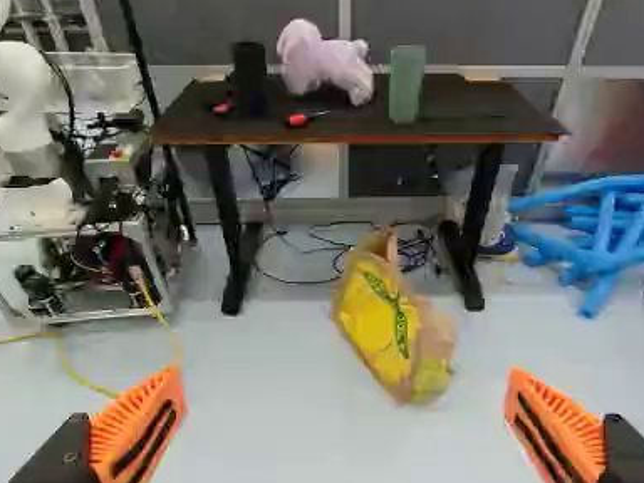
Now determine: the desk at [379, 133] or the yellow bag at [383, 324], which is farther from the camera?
The yellow bag
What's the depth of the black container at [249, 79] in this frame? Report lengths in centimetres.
102.5cm
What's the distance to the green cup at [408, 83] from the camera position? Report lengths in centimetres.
99.4cm
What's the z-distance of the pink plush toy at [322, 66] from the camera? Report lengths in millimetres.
1123mm
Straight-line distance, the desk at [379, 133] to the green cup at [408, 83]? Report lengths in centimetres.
13.7cm
